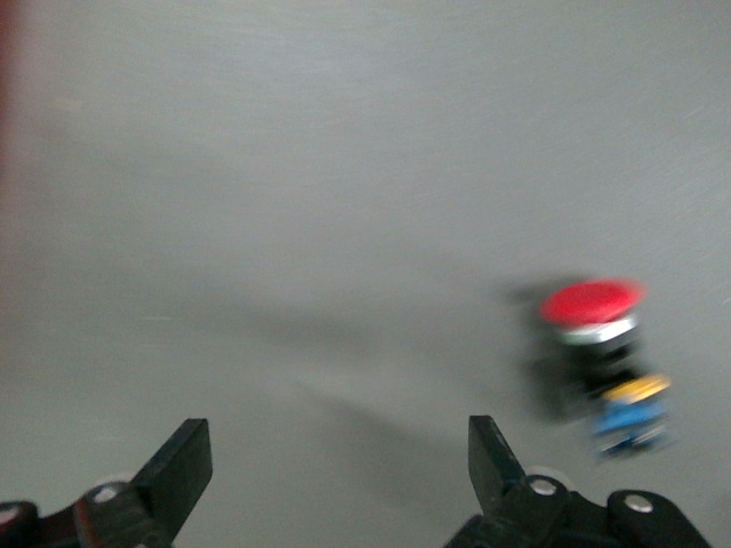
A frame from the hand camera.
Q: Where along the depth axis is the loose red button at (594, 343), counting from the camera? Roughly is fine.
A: 19 cm.
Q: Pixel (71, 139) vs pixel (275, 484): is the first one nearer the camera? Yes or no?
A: Yes.
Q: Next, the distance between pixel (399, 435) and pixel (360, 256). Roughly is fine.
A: 10 cm.
